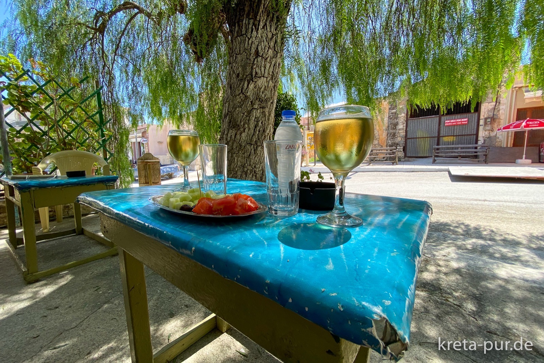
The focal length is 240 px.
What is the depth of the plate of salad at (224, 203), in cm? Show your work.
Edges: (150, 197), (266, 209)
True span ≈ 27.5 cm
Span in the image = √((266 - 150)² + (209 - 197)²) = 117 px
Distance from the camera = focal length × true span / span in the image = 240 × 27.5 / 117 = 56.4 cm
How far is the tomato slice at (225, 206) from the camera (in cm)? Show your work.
Edges: (212, 203), (236, 203)
True span ≈ 5.5 cm
Span in the image = 236 - 212 = 24 px
Distance from the camera = focal length × true span / span in the image = 240 × 5.5 / 24 = 55.0 cm
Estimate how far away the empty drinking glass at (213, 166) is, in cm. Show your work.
Edges: (217, 144), (217, 194)
True span ≈ 17.9 cm
Span in the image = 194 - 144 = 50 px
Distance from the camera = focal length × true span / span in the image = 240 × 17.9 / 50 = 85.9 cm
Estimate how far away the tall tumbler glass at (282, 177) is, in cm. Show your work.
Edges: (283, 139), (283, 216)
True span ≈ 19.4 cm
Span in the image = 216 - 139 = 77 px
Distance from the camera = focal length × true span / span in the image = 240 × 19.4 / 77 = 60.5 cm
